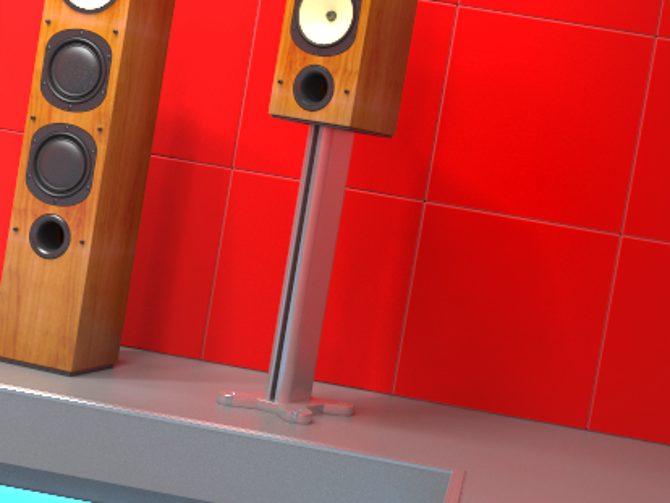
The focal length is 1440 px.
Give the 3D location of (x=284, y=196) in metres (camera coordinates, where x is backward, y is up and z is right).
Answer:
(-3.66, 0.14, -0.13)

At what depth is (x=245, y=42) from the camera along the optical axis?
3.66 metres

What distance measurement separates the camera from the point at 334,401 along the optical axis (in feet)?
10.8

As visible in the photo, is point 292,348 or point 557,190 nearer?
point 292,348

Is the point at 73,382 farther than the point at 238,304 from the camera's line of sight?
No

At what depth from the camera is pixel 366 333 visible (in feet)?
12.0

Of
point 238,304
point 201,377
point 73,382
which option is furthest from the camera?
point 238,304

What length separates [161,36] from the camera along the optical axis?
331cm

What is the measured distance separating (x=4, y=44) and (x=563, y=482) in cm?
186

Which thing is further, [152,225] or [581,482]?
[152,225]

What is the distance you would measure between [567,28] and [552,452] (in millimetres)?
1065

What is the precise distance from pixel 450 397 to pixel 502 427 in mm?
231

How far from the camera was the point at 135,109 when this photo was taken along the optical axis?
128 inches

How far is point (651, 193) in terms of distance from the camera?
3.54 meters

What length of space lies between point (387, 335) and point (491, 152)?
0.53 m

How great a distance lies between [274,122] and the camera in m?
3.66

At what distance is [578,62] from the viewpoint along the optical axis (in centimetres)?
355

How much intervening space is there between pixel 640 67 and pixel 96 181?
4.47 ft

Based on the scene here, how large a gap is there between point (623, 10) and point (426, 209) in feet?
2.29

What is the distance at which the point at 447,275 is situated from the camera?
11.9 ft

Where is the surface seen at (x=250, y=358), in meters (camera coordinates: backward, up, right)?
(-3.69, -0.27, -0.22)

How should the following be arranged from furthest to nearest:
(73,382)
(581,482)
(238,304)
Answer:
(238,304) → (73,382) → (581,482)

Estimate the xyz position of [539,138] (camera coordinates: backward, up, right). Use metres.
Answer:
(-3.57, 0.28, 0.51)
